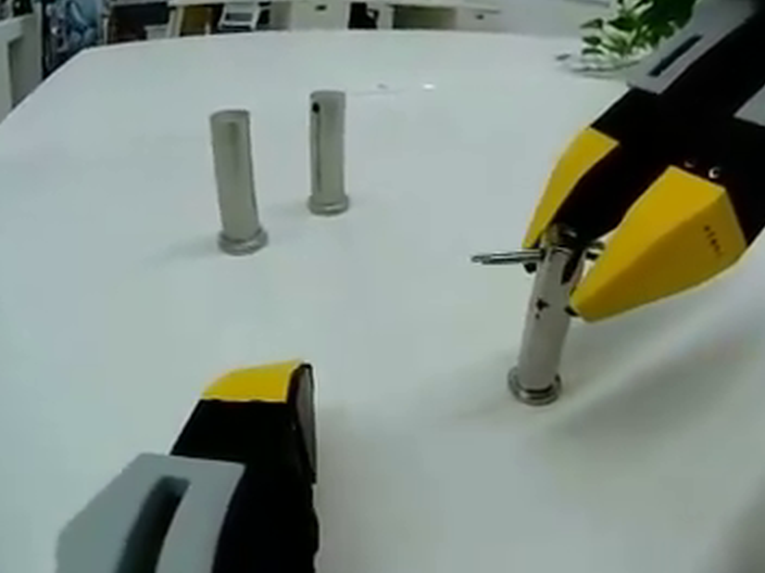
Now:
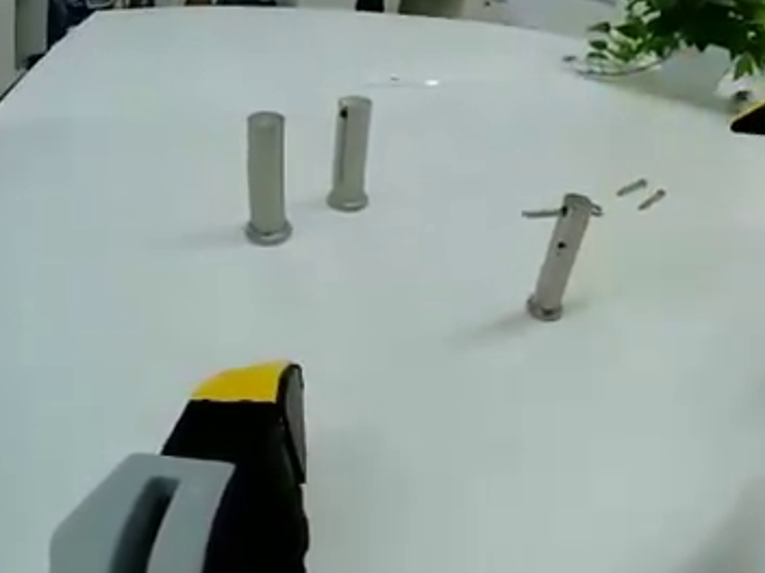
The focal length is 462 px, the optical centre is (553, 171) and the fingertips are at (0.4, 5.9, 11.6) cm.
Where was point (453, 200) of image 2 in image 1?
[440, 198]
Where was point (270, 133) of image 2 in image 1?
[233, 131]
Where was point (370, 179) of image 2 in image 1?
[350, 181]
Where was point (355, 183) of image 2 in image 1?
[334, 185]
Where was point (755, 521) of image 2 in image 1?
out of view
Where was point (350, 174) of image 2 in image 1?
[329, 176]
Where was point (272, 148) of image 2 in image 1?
[238, 148]
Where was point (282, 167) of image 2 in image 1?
[251, 168]
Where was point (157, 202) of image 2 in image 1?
[132, 219]
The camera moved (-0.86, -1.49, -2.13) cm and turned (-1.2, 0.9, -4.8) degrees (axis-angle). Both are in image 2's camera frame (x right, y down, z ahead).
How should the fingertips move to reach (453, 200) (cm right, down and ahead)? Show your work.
Match in image 1: (440, 198)
Lens distortion: small
With the camera's turn undone = (440, 198) rotated by (1.2, -0.9, 4.8) degrees = (431, 179)
Disparity in x = 431 - 453 = -22 px
Pixels from centre = 431 - 553 = -122 px
Depth = (focal length · move right - pixels from centre · move ahead) / disparity = (462 · (-0.86) - (-122) · (-2.13)) / (-22) = (-397.32 - 259.86) / (-22) = -657.18 / (-22) = 29.9 cm
Right of the camera = (x - centre x) · depth / focal length = (453 - 553) · 29.9 / 462 = -6.5 cm
Down from the camera = (y - centre y) · depth / focal length = (200 - 171) · 29.9 / 462 = 1.9 cm
From the fingertips = (right, down, depth) - fingertips = (-6.5, 1.9, 29.9) - (0.4, 5.9, 11.6) = (-6.9, -4.0, 18.3) cm
Between the fingers? no
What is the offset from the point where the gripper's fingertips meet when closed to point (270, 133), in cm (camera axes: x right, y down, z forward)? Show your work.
Match in image 1: (233, 131)
Lens distortion: too large to triangulate
Depth ≈ 18.6 cm
Right of the camera ≈ -13.2 cm
Down from the camera ≈ -1.8 cm
From the fingertips = (right, down, depth) - fingertips = (-13.2, -1.8, 18.6) - (0.4, 5.9, 11.6) = (-13.6, -7.7, 7.0) cm
Between the fingers? no
